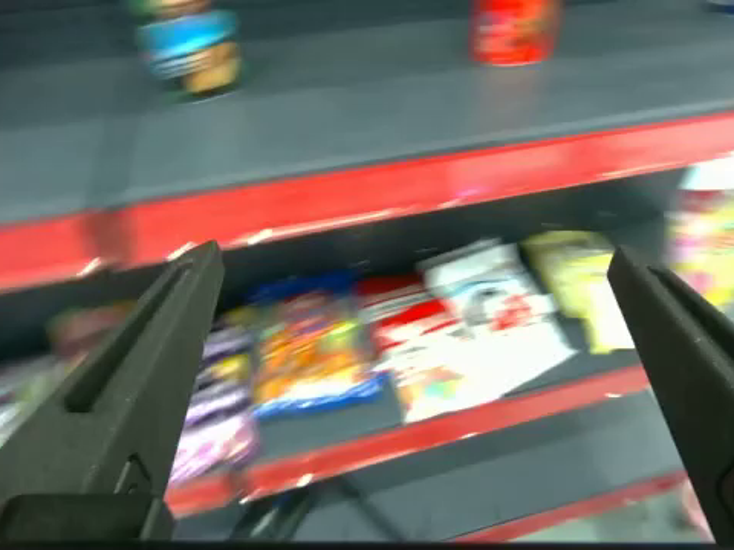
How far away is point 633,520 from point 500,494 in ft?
1.00

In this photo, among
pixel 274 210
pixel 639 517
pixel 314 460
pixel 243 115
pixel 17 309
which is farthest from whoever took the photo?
pixel 639 517

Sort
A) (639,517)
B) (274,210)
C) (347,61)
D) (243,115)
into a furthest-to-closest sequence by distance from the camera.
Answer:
1. (639,517)
2. (347,61)
3. (243,115)
4. (274,210)

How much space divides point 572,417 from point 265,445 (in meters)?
0.72

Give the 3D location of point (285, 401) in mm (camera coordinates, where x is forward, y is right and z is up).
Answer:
(672, -109, -171)

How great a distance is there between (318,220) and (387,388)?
1.259 ft

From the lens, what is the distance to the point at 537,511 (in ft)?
3.15

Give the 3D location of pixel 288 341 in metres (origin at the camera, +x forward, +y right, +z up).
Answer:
(0.732, -0.114, -0.098)

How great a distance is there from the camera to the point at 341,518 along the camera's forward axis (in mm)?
965

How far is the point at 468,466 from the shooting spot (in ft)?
3.34

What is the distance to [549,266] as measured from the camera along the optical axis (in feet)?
2.79

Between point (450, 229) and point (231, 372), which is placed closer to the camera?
point (231, 372)

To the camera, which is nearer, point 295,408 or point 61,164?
point 61,164

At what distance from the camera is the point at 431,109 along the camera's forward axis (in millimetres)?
441

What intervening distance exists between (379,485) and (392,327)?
439 mm

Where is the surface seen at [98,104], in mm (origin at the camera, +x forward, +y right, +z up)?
(485, -256, 163)

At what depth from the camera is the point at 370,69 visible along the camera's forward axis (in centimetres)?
51.1

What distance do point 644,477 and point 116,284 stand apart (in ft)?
3.45

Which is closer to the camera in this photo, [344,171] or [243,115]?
[344,171]

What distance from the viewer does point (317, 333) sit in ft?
2.44

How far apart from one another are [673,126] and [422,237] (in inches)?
18.71

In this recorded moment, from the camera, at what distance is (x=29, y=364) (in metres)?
0.80

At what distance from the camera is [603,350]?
2.408ft
